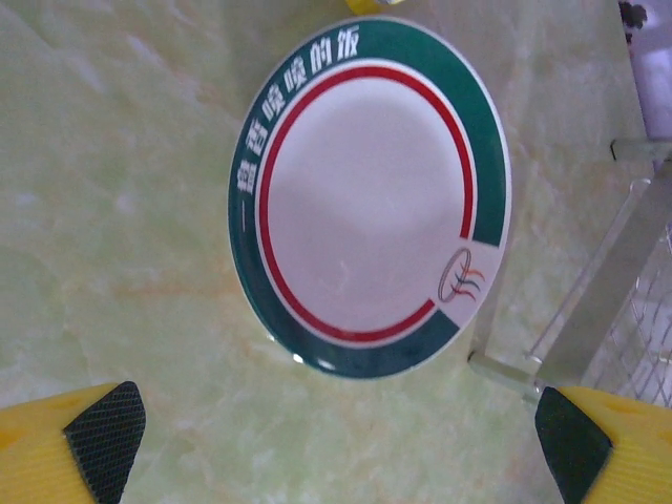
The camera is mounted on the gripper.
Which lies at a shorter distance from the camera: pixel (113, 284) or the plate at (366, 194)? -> pixel (113, 284)
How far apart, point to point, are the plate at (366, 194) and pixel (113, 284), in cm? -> about 14.0 centimetres
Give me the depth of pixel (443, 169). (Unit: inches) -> about 10.7 inches
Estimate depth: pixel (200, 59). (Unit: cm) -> about 18.7 centimetres
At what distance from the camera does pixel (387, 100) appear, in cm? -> about 23.8 centimetres
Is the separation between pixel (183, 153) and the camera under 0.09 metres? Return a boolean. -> false
